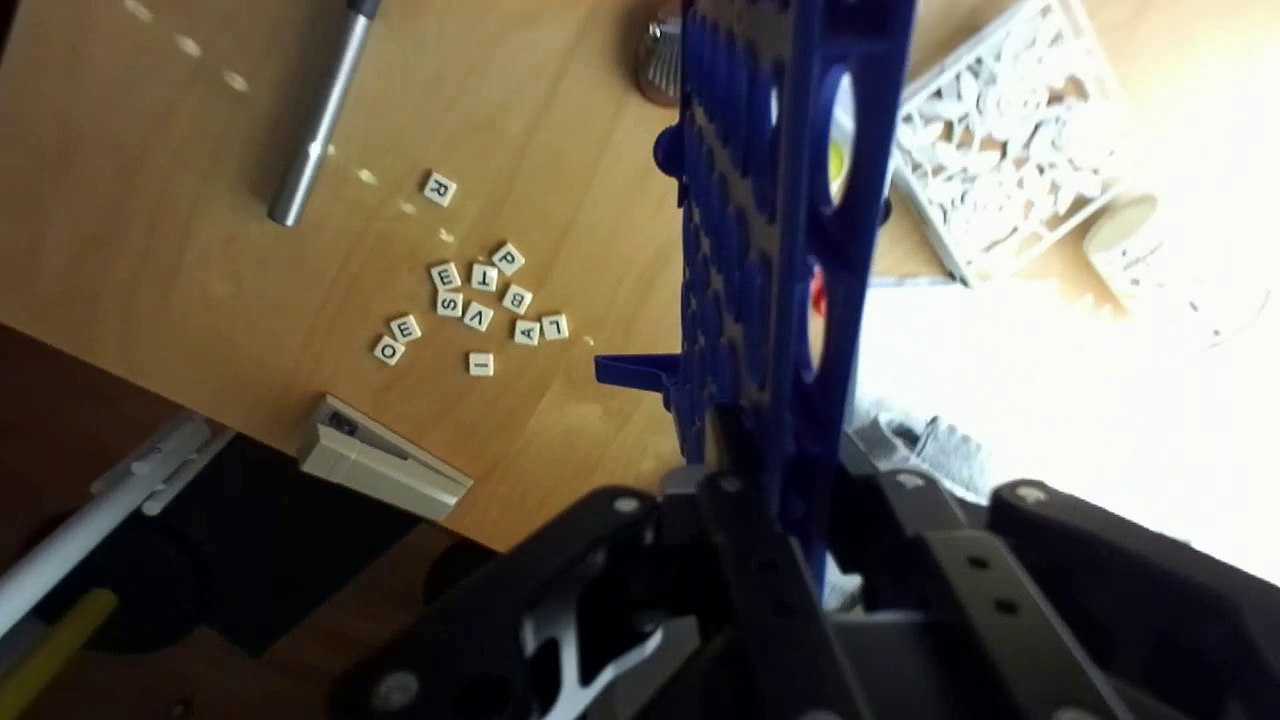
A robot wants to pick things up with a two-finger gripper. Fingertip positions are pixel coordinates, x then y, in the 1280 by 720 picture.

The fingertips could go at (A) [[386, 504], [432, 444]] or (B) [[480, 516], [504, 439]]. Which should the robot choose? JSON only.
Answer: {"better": "A", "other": "misses"}

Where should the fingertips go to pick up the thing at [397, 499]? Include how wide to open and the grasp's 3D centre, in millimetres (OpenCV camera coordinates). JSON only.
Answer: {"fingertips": [[381, 506], [397, 424]], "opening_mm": 79, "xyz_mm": [-211, 83, 602]}

